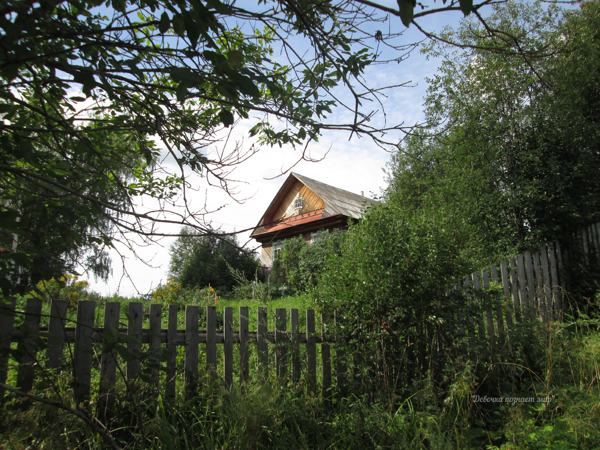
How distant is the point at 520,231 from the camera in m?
7.14

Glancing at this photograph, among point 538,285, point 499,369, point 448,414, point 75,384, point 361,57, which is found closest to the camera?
point 75,384

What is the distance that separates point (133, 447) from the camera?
7.88 feet

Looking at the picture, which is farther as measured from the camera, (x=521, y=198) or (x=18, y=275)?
(x=521, y=198)

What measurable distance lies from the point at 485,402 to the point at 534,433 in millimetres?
644

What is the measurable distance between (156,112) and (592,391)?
12.9ft

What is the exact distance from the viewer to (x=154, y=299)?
8.21 metres

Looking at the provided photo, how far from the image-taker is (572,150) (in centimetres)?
704

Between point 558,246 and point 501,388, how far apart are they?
170 inches

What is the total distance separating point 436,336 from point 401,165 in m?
12.3

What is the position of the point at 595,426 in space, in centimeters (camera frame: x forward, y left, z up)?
(256, -207, -141)

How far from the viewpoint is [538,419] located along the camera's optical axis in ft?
9.96

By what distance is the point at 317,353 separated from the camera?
455 centimetres

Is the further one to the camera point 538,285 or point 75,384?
point 538,285

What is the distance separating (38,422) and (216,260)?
16865mm

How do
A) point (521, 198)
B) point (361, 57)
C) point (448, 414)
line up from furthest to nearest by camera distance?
point (521, 198) → point (448, 414) → point (361, 57)

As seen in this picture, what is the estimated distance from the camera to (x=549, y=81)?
7.52 m

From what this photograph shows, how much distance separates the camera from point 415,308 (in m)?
3.46

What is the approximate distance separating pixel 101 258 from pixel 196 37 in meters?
1.88

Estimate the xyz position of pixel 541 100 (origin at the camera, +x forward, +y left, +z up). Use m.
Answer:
(7.50, -4.96, 2.56)

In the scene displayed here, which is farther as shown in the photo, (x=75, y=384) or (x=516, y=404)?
(x=516, y=404)

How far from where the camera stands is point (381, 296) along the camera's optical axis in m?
3.33

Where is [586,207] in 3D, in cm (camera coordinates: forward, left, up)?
(678, -531, 33)
